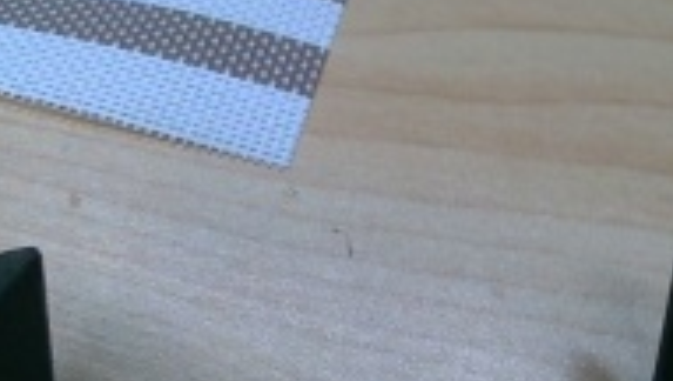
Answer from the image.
Prompt: What distance is the surface at (516, 245) from the camera at?
(A) 81 mm
(B) 118 mm
Response: B

Prompt: What's the range from the camera to the surface at (523, 114)?
(A) 68 mm
(B) 132 mm
Response: B

Prompt: Between the surface at (68, 181) and the surface at (671, 361), which is further from where the shot was taken?
(A) the surface at (68, 181)
(B) the surface at (671, 361)
Response: A

Prompt: Is the surface at (488, 72) more distant from the camera than 290 mm?
(A) No
(B) Yes
Response: A

Prompt: What is the direct line distance between the surface at (206, 206) and the surface at (12, 125)?
(A) 36 mm
(B) 52 mm
(C) 25 mm
(D) 75 mm
Response: A

Prompt: How far does the camera sit from the surface at (12, 125)?
(A) 267 mm
(B) 123 mm
Response: B

